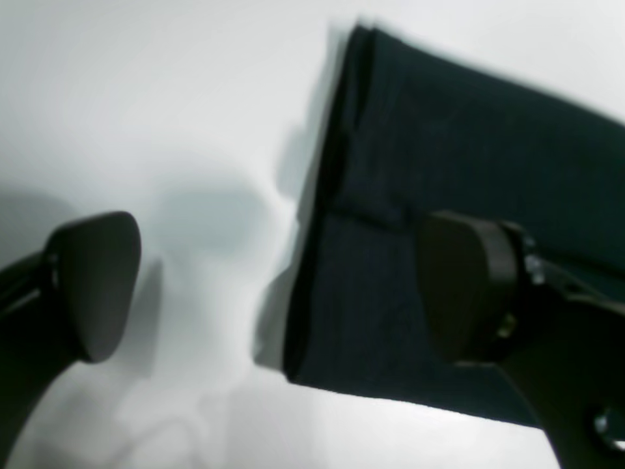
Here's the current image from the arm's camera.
<question>What's the distance from my viewpoint to pixel 380,52?</question>
<answer>Along the camera's viewing axis, pixel 380,52 is 18.8 cm out.</answer>
<question>What's the spatial distance between pixel 464,205 and pixel 269,157?</question>
<answer>Taking depth into account, pixel 464,205 and pixel 269,157 are 11.3 cm apart.</answer>
<question>Could you figure out which of pixel 475,338 and pixel 269,157 is farther away?</question>
<answer>Out of pixel 475,338 and pixel 269,157, the one further from the camera is pixel 269,157.</answer>
<question>So how far away from us is pixel 464,205 in this picture?</question>
<answer>Measured from the camera, pixel 464,205 is 20.4 cm away.</answer>
<question>Measure how far pixel 485,56 and pixel 475,338 are from each other.</question>
<answer>The actual distance between pixel 485,56 and pixel 475,338 is close to 20.4 cm.</answer>
